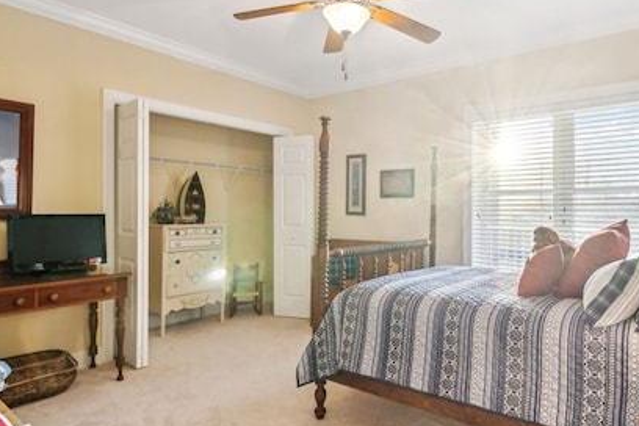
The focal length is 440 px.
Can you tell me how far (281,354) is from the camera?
3692 millimetres

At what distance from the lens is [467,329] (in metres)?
1.95

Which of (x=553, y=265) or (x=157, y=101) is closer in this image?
(x=553, y=265)

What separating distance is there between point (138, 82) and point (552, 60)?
11.5 feet

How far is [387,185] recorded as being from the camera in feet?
15.2

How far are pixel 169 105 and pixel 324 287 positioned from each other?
2.23 m

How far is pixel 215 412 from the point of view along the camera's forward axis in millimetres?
2664

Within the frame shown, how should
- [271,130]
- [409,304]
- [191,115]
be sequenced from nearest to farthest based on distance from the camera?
1. [409,304]
2. [191,115]
3. [271,130]

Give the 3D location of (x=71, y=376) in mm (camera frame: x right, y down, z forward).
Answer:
(-1620, 1087, 3108)

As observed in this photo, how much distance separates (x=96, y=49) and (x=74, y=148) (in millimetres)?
804

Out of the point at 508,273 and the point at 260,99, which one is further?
the point at 260,99

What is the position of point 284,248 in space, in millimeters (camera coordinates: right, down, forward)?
(-371, 401, 5040)

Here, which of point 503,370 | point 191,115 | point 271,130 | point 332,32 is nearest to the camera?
point 503,370

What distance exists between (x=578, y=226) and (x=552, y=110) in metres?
1.01

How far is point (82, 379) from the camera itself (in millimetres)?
3326

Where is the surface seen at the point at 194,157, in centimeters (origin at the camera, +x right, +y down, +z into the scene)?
(-133, -61, 499)

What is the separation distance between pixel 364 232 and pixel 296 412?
253 cm

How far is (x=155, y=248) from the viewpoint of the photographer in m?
4.42

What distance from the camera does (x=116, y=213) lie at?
376 cm

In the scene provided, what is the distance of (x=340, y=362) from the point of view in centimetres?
242

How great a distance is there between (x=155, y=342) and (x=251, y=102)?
255 centimetres

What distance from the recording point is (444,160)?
4.19 metres
